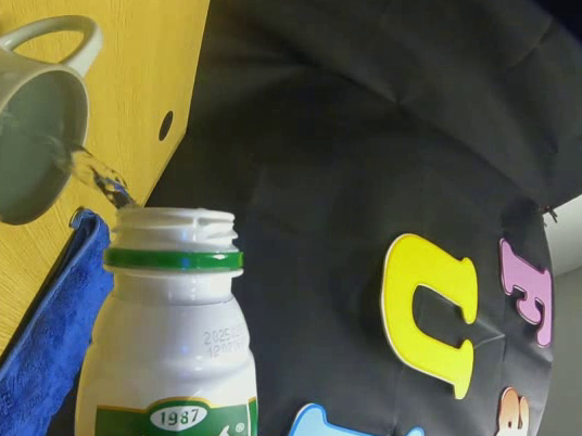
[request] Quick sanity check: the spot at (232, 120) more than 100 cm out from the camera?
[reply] no
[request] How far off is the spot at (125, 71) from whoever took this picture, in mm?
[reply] approx. 301 mm
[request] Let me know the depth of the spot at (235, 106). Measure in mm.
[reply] approx. 628 mm
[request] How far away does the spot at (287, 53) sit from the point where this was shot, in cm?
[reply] approx. 65.0 cm
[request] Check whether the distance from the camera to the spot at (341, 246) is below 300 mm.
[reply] no
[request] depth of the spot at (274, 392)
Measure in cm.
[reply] approx. 42.3 cm
